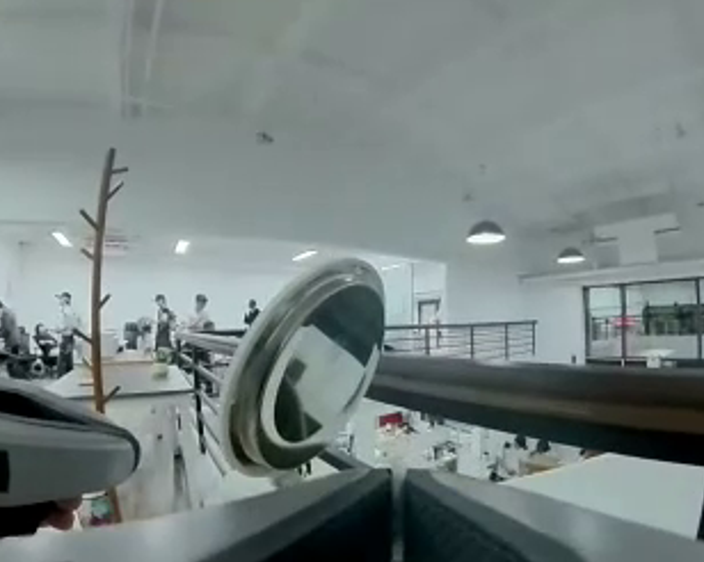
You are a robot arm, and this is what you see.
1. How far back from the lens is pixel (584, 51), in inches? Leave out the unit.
95.6
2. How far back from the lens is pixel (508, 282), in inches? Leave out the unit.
208.4
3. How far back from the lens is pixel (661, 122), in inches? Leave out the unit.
111.5
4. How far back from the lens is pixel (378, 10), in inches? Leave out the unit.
98.1
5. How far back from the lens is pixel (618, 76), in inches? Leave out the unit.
100.0
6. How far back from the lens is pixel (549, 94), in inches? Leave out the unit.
121.1
